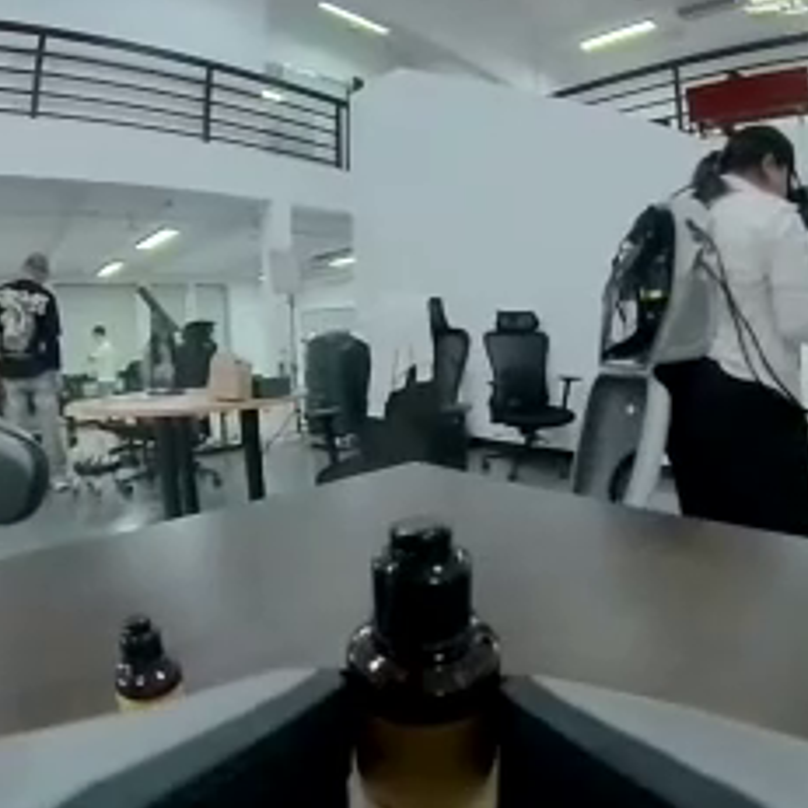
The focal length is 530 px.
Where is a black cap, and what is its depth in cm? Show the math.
Position in the image: (417, 578)
Endpoints: (376, 589), (470, 589)
Size in pixels = 470 − 376 = 94 px
Physical size ≈ 1.7 cm
Depth = focal length × physical size ÷ size in pixels = 530 × 1.7 ÷ 94 = 9.6 cm
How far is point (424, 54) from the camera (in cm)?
614.7
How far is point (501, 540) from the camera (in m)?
0.508
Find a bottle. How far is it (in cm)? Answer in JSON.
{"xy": [428, 662], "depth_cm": 9.4}
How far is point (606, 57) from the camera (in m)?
6.744
